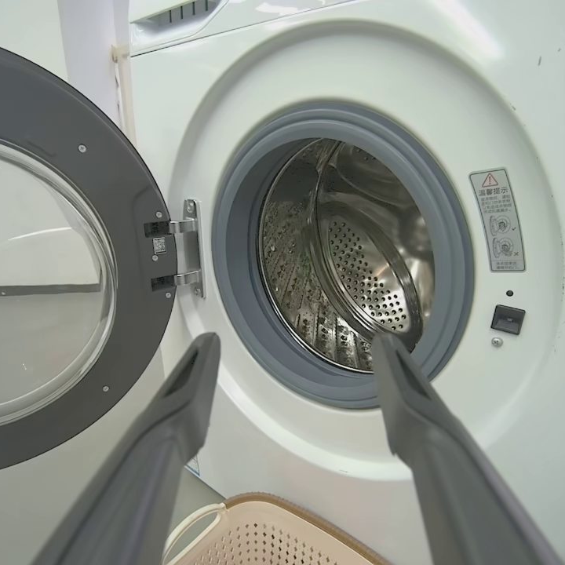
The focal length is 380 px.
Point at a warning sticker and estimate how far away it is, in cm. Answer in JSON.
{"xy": [491, 185], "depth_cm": 30.5}
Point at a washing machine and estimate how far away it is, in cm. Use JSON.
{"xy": [421, 171], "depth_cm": 33.3}
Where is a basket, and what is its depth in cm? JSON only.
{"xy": [264, 532], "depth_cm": 57.4}
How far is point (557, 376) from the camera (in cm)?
29.6
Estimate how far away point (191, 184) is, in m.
0.534
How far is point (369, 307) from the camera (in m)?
0.843
